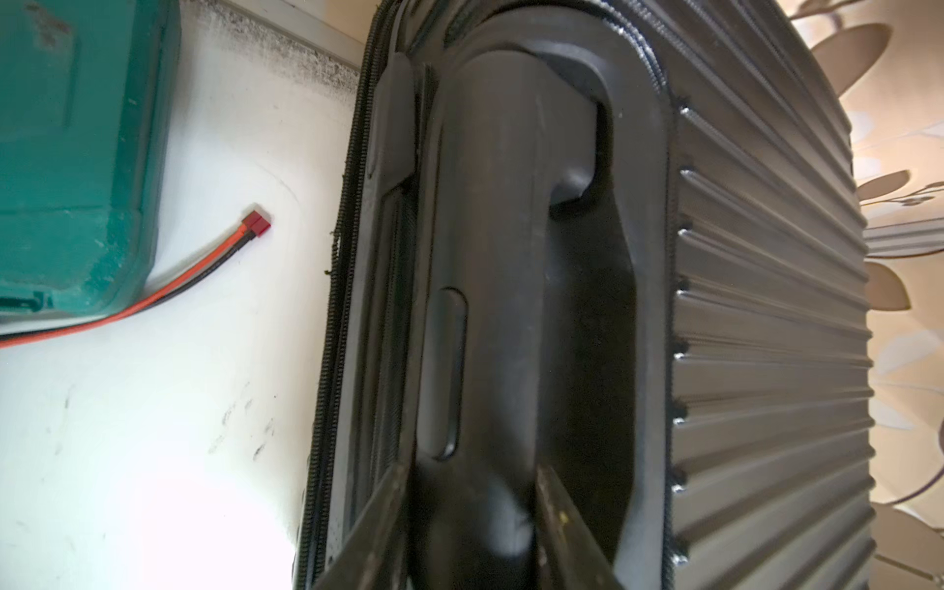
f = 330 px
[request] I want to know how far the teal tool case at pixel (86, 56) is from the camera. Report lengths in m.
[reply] 0.148 meters
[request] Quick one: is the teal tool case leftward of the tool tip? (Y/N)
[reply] Y
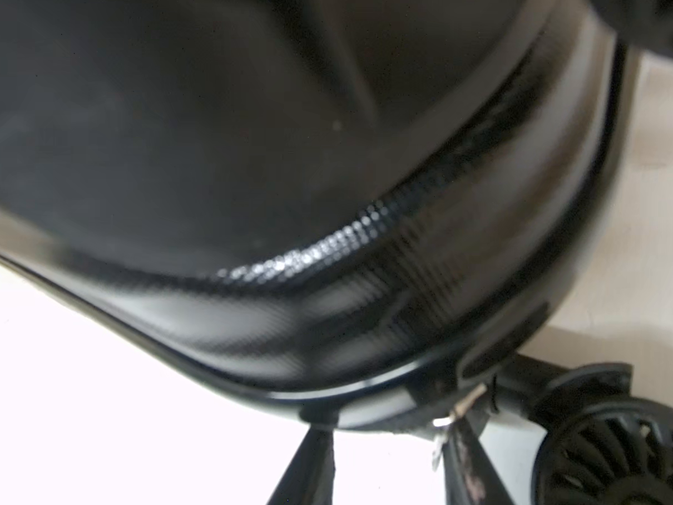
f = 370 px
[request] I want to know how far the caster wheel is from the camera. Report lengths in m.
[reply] 0.104 meters
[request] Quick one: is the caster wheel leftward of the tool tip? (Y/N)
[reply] N
